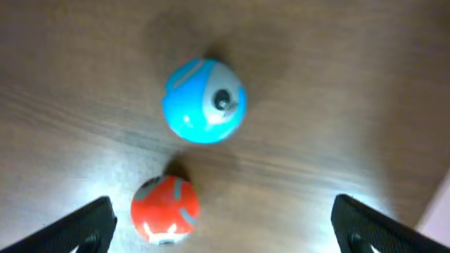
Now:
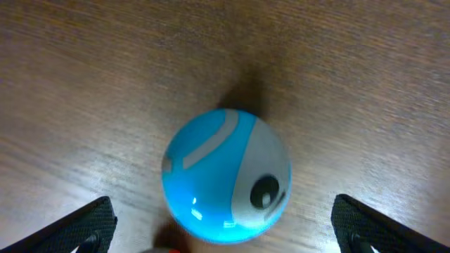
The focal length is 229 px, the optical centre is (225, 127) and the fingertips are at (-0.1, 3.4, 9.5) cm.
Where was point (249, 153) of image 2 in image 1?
[212, 77]
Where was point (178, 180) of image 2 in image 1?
[172, 98]
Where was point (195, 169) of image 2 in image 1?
[179, 88]
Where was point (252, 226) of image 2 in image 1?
[219, 122]
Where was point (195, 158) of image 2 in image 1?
[178, 83]
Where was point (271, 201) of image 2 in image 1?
[226, 104]
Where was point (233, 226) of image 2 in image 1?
[206, 125]
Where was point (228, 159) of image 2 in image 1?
[200, 81]
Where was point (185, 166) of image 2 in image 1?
[173, 87]
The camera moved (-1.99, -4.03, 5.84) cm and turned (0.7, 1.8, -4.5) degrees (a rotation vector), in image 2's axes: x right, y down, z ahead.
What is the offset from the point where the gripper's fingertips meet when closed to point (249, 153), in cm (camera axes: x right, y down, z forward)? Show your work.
In image 1: (212, 77)
Lens distortion: small
With the camera's turn undone = (212, 77) rotated by (-0.7, -1.8, 4.5) degrees = (209, 79)
Shift in y = 79 − 153 = -74 px
Pixels from centre = 79 − 127 = -48 px
Depth = (focal length × move down − pixels from centre × move ahead) ÷ shift = (229 × (-4.03) − (-48) × 5.84) ÷ (-74) = (-922.87 − (-280.32)) ÷ (-74) = -642.55 ÷ (-74) = 8.7 cm
Right of the camera = (x − centre x) × depth ÷ focal length = (249 − 225) × 8.7 ÷ 229 = 0.9 cm
Down from the camera = (y − centre y) × depth ÷ focal length = (153 − 127) × 8.7 ÷ 229 = 1.0 cm
Offset = (right, down, depth) − fingertips = (0.9, 1.0, 8.7) − (-0.1, 3.4, 9.5) = (1.0, -2.4, -0.8) cm
Would closing now pinch that exact spot? no
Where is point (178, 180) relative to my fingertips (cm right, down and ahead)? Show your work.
In image 1: (172, 98)
Lens distortion: small
With the camera's turn undone = (172, 98) rotated by (-0.7, -1.8, 4.5) degrees = (167, 96)
Shift in y = 96 − 180 = -84 px
Pixels from centre = 96 − 127 = -31 px
Depth = (focal length × move down − pixels from centre × move ahead) ÷ shift = (229 × (-4.03) − (-31) × 5.84) ÷ (-84) = (-922.87 − (-181.04)) ÷ (-84) = -741.83 ÷ (-84) = 8.8 cm
Right of the camera = (x − centre x) × depth ÷ focal length = (178 − 225) × 8.8 ÷ 229 = -1.8 cm
Down from the camera = (y − centre y) × depth ÷ focal length = (180 − 127) × 8.8 ÷ 229 = 2.0 cm
Offset = (right, down, depth) − fingertips = (-1.8, 2.0, 8.8) − (-0.1, 3.4, 9.5) = (-1.7, -1.4, -0.7) cm
Would closing now pinch that exact spot? maybe
